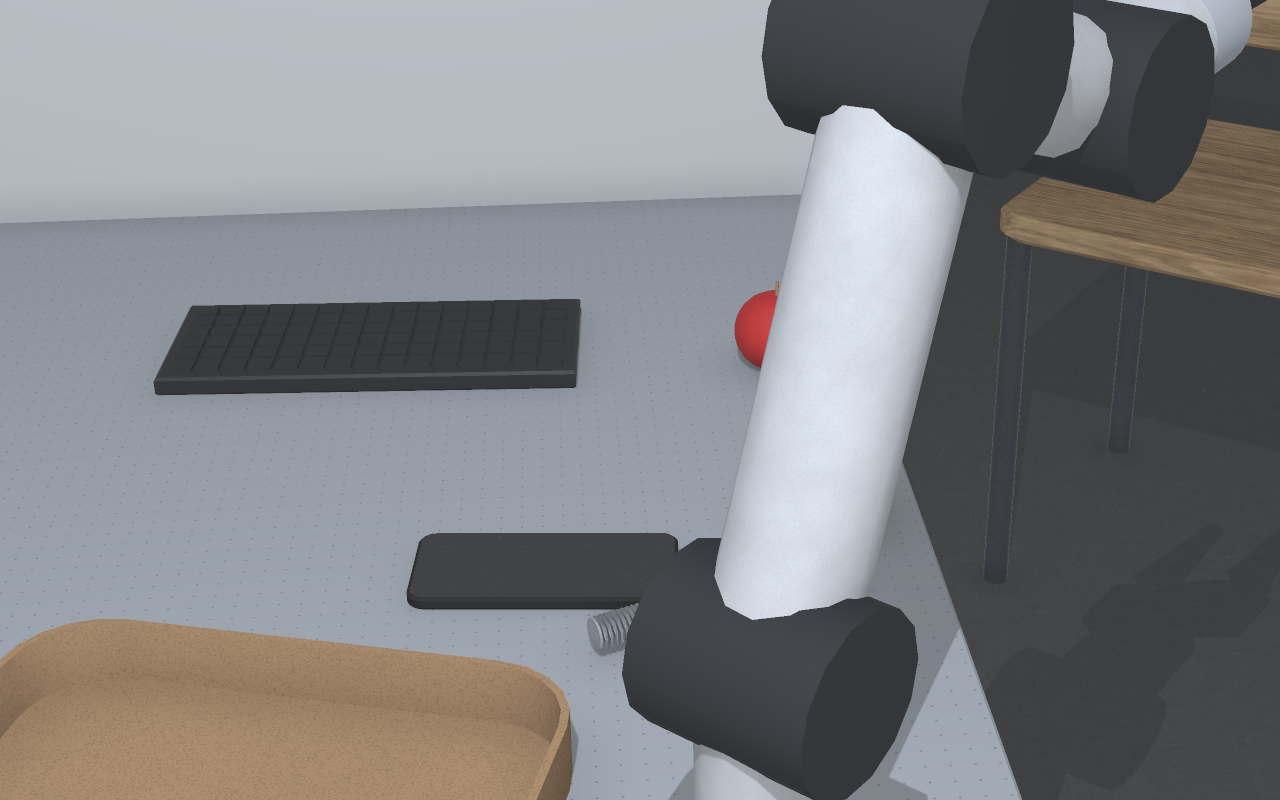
Looking at this photo, what's the depth of the keyboard near (373, 347) in centimetres?
Estimated at 143.2 centimetres.
Is the phone near (536, 570) nearer than 50 centimetres to the camera or not? (yes/no)
No
What's the distance to point (83, 632) from the camera position in centimetres?
Its depth is about 107.0 centimetres.
Does point (150, 745) appear deeper in the image than point (235, 541)? (yes/no)
No
